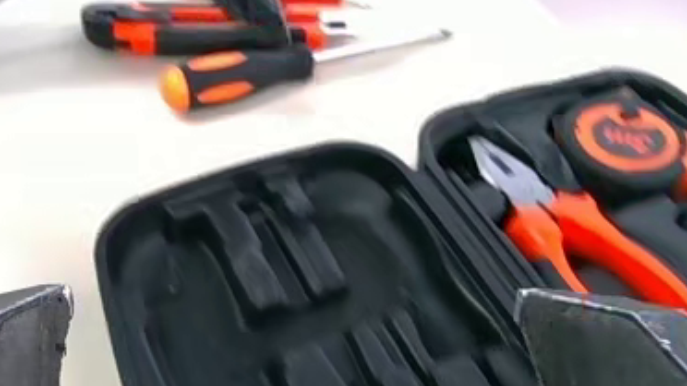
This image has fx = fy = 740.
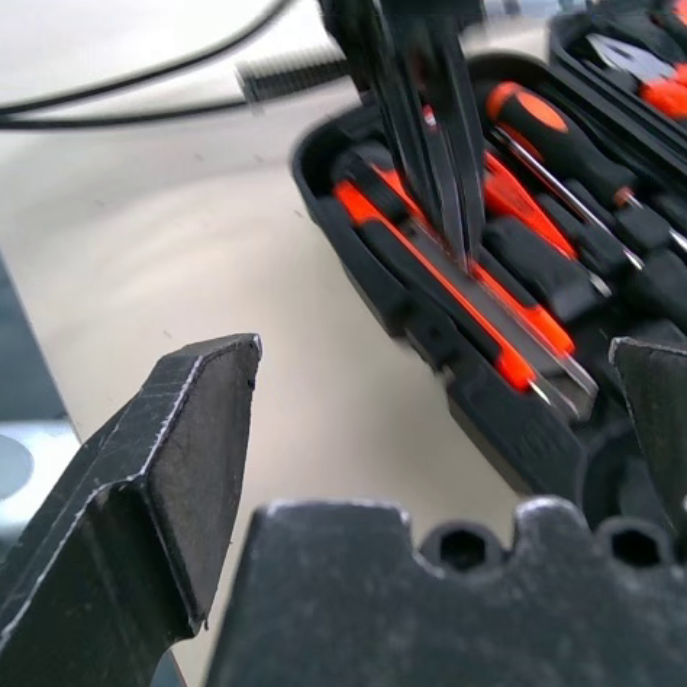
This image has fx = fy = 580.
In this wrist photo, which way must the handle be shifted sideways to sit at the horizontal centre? left
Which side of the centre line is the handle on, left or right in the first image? left
